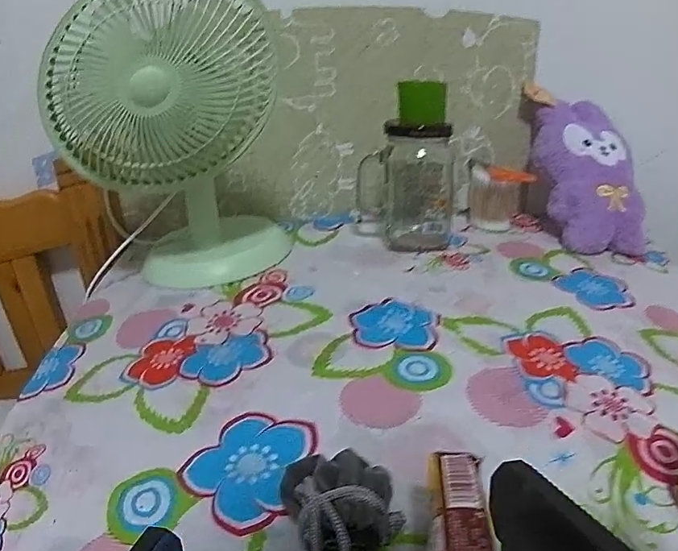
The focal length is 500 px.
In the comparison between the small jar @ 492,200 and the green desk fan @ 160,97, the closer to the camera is the green desk fan.
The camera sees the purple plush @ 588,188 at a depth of 21.1 in.
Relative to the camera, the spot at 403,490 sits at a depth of 9.8 in.
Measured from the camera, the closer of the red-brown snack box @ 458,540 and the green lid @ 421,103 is the red-brown snack box.
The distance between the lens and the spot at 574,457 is 10.2 in.
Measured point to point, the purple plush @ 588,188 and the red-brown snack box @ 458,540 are 19.6 in apart.
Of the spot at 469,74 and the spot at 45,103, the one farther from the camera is the spot at 469,74.
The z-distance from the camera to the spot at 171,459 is 11.0 in.
